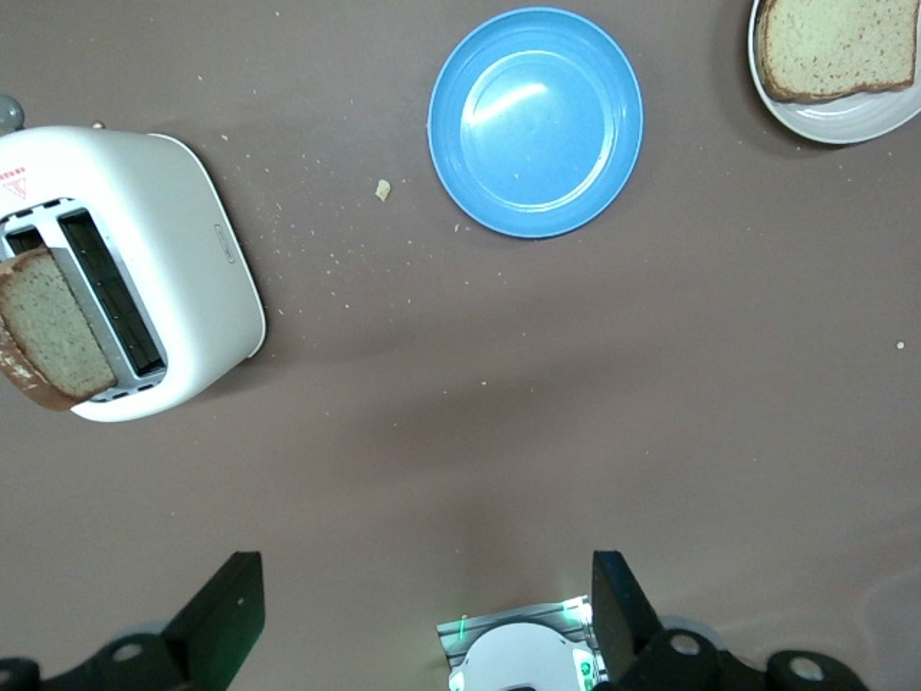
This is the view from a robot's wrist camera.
| the slice at x=52, y=359 lateral offset relative to the gripper (cm; use signs: + is left) | +27.2 |
| the toaster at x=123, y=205 left or right of hand | left |
| the slice at x=52, y=359 z distance from camera (cm) | 37.7 |
